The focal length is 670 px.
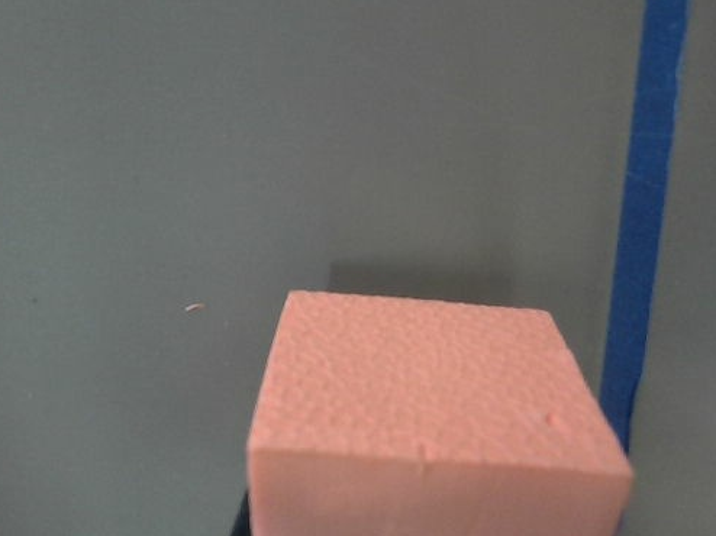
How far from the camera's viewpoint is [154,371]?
184 mm

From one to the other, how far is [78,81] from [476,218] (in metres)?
0.105

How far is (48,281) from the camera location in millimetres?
182

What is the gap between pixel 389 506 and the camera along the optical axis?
0.106 meters

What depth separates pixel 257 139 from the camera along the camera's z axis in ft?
0.552

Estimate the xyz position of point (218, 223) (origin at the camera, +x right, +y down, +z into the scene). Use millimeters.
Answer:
(-36, -11, 174)

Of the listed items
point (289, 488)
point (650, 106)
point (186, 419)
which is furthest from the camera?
point (186, 419)

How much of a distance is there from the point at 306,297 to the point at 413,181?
41 mm

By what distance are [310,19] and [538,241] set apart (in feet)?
0.252

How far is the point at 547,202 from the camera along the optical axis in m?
0.165

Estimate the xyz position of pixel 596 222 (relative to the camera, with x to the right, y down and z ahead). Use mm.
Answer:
(58, -11, 164)

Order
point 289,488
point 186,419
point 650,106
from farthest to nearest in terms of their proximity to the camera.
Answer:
1. point 186,419
2. point 650,106
3. point 289,488

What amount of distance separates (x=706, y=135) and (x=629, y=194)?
0.070ft

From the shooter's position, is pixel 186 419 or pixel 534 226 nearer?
pixel 534 226

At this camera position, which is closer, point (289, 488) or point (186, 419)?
point (289, 488)

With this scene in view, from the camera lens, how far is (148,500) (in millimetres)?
193

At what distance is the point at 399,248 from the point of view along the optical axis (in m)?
0.171

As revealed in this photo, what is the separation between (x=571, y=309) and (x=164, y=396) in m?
0.111

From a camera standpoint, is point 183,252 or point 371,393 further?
point 183,252

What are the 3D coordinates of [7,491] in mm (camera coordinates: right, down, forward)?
(-104, 66, 197)

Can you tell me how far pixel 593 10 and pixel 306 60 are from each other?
0.067 meters

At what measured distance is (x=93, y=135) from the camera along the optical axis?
172mm

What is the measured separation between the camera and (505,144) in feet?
0.534
